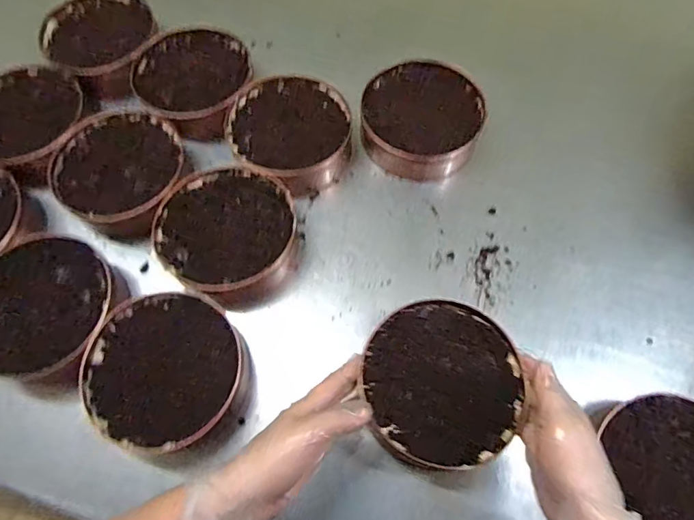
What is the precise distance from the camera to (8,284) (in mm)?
499

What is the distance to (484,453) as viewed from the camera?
0.419m

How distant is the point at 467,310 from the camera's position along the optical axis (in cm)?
47.6

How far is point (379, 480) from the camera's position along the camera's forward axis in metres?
0.468

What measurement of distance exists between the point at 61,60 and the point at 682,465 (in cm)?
84.8

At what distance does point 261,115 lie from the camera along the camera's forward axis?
0.600 m

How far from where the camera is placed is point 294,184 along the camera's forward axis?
0.558 meters

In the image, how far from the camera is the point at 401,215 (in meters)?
0.580

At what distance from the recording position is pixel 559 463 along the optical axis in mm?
332

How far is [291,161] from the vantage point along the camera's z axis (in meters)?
0.579

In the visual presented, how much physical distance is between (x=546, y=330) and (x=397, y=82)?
354mm

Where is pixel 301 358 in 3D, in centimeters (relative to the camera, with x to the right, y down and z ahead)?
(-4.8, 10.4, 50.3)

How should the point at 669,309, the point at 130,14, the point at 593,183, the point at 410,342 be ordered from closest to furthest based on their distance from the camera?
the point at 410,342 < the point at 669,309 < the point at 593,183 < the point at 130,14

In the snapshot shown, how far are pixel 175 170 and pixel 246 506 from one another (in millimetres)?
378

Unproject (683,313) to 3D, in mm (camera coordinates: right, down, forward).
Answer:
(371, 59, 527)

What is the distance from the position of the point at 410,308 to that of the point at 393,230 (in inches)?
5.07

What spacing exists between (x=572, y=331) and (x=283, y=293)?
318mm

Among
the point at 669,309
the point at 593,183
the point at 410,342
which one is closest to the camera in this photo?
the point at 410,342

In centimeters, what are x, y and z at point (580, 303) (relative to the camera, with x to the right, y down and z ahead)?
(25.9, 4.8, 53.1)

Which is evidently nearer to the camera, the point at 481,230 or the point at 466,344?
the point at 466,344

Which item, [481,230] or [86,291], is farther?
[481,230]

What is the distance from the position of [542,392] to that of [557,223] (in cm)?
27.3

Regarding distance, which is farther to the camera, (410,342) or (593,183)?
(593,183)
